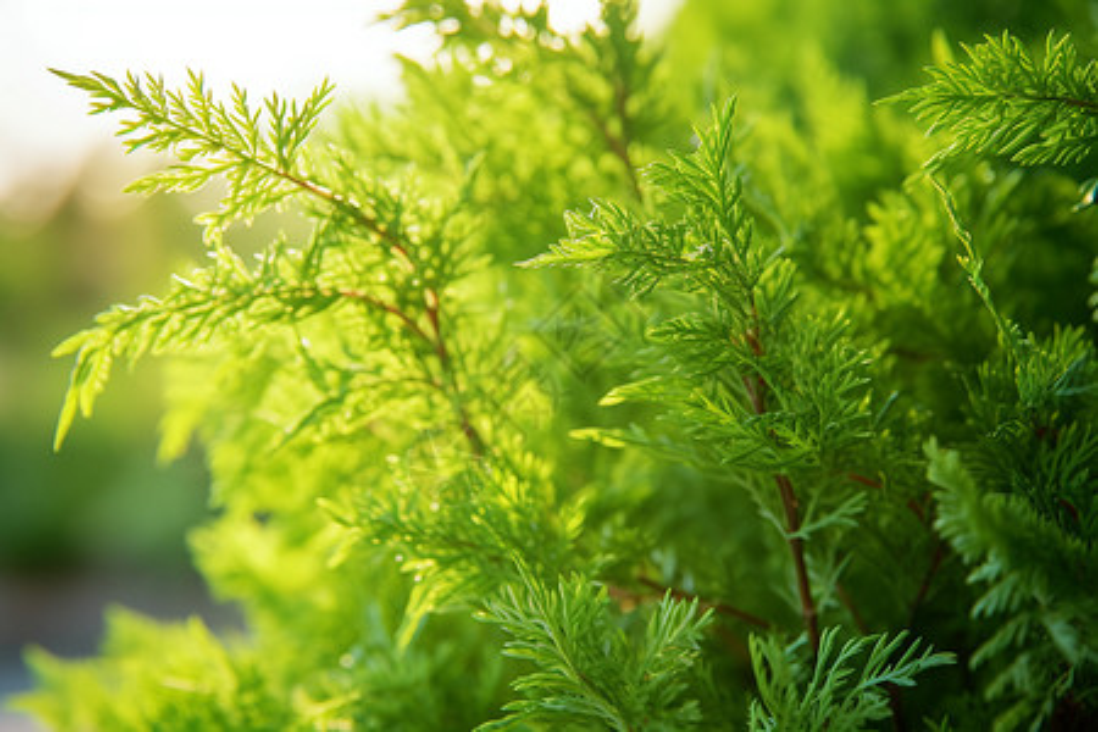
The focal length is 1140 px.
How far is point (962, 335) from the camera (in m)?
0.298
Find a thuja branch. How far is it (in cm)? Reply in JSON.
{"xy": [784, 489], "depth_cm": 25.7}
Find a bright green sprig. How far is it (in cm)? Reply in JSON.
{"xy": [213, 140], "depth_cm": 24.3}
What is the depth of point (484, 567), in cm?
26.5
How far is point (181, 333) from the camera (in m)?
0.256
